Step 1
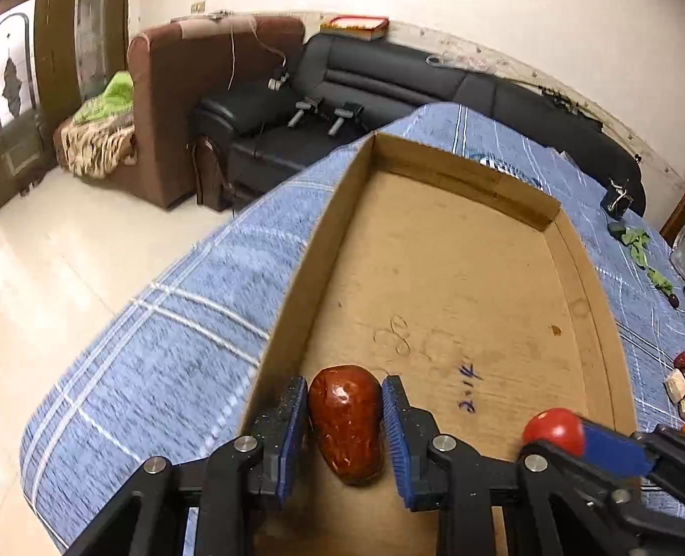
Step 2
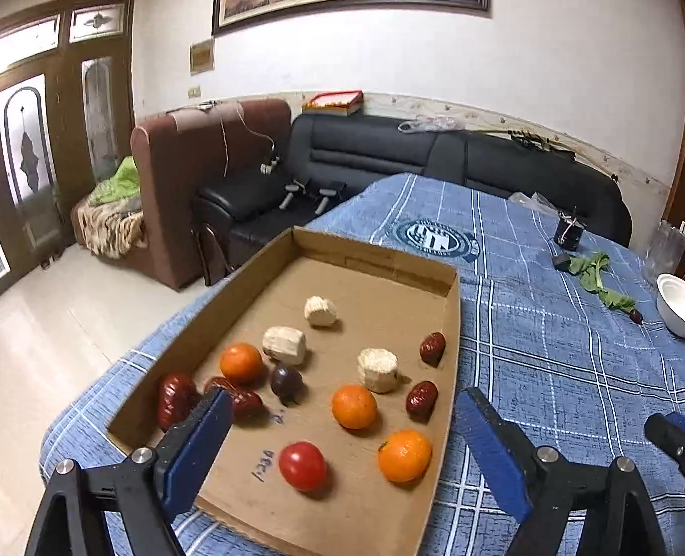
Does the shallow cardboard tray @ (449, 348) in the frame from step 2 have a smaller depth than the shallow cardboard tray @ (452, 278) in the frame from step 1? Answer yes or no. No.
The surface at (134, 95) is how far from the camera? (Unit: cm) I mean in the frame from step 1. 89.9 centimetres.
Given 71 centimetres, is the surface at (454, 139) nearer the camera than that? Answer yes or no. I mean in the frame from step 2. No.
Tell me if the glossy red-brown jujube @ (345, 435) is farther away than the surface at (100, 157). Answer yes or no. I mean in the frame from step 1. No.
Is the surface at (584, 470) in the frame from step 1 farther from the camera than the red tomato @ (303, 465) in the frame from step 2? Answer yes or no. No.
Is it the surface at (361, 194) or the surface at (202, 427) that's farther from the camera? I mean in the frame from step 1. The surface at (361, 194).
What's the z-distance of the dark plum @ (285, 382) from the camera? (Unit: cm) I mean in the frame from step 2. 20.5 centimetres.
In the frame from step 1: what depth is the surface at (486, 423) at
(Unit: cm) 13.1 centimetres.
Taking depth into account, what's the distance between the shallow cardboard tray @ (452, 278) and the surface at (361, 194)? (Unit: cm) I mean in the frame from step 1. 10.0 centimetres.
